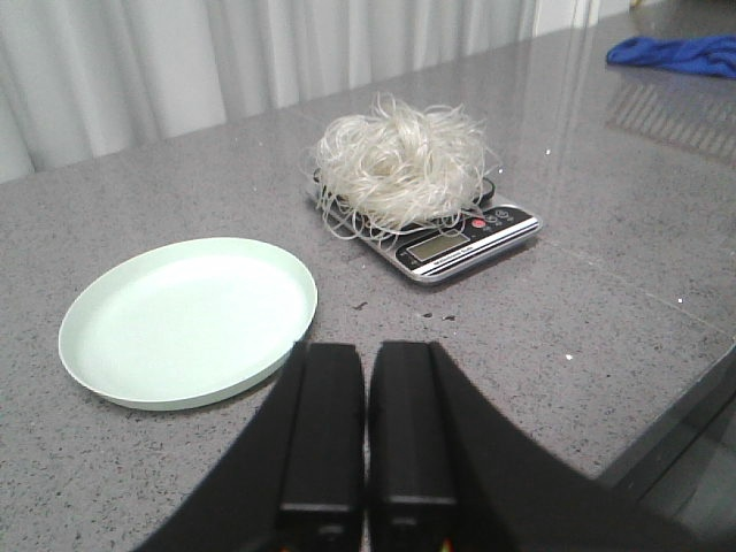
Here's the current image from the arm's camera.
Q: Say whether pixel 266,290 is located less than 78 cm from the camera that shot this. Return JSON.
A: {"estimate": true}
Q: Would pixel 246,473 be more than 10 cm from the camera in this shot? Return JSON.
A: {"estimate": false}
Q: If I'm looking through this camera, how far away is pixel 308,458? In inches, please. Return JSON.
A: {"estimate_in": 3}
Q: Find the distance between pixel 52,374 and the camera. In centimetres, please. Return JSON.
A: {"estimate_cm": 40}
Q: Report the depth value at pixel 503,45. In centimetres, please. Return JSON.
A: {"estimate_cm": 107}
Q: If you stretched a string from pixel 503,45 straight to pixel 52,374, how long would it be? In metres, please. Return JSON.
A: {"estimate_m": 0.95}
